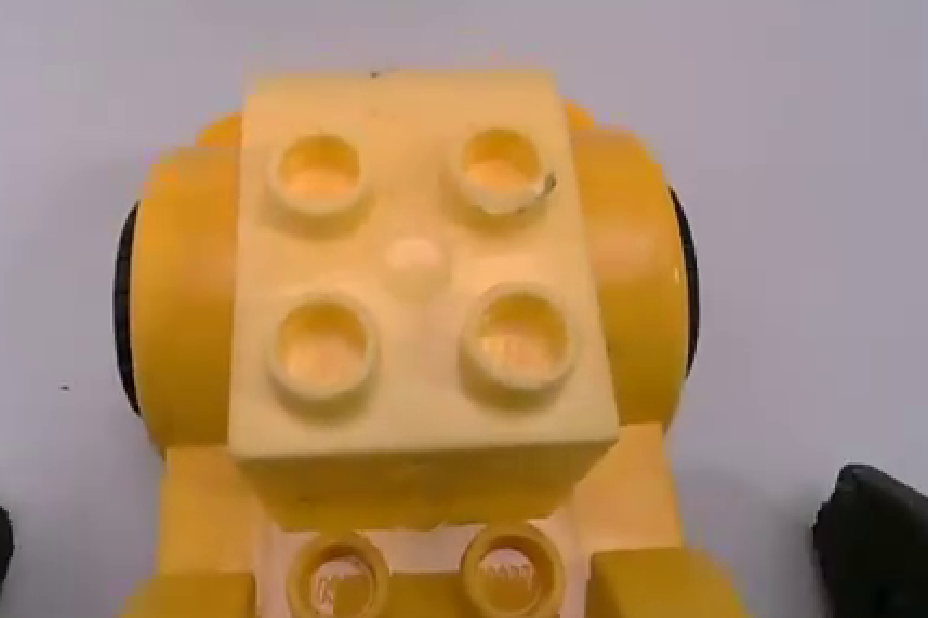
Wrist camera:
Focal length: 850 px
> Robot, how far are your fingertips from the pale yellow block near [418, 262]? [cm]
roughly 3.6 cm
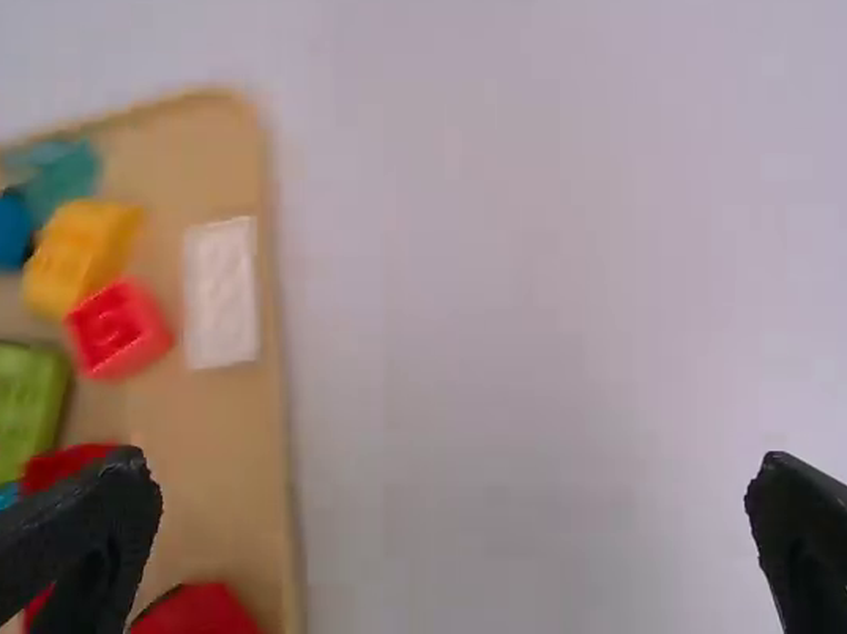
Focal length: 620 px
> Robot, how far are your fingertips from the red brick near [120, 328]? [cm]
roughly 21.3 cm
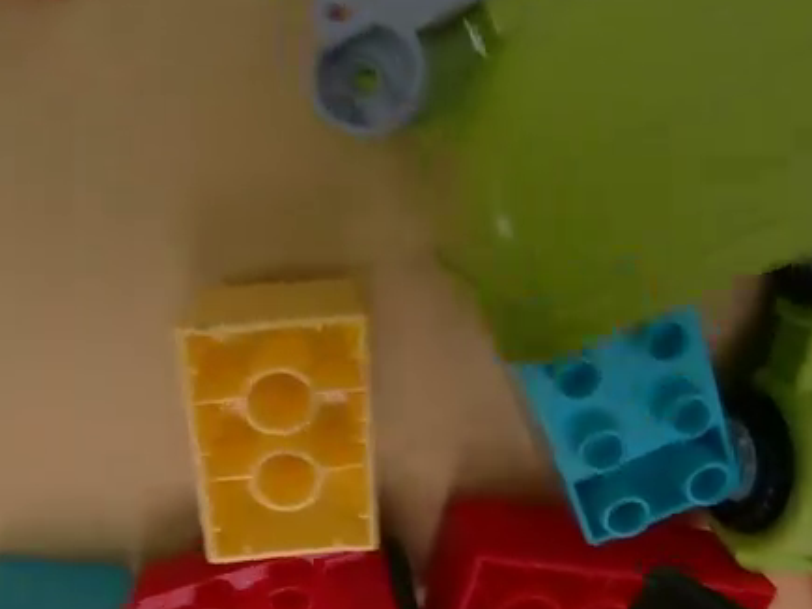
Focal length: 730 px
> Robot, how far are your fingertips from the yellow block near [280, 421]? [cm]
roughly 4.2 cm
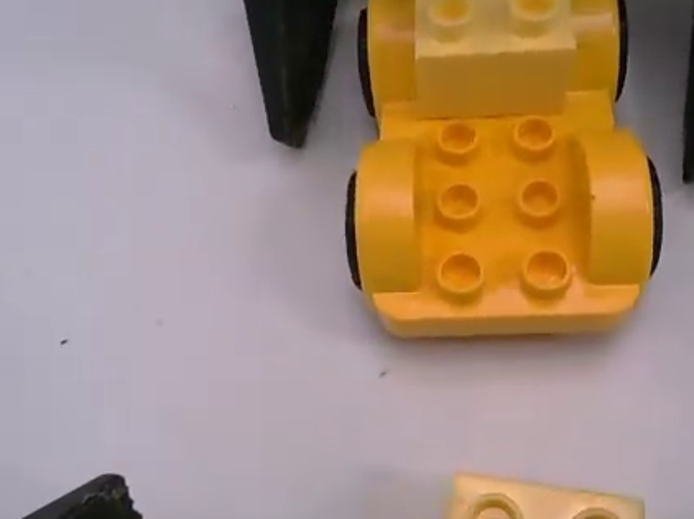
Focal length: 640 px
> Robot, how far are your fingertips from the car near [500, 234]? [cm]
roughly 5.7 cm
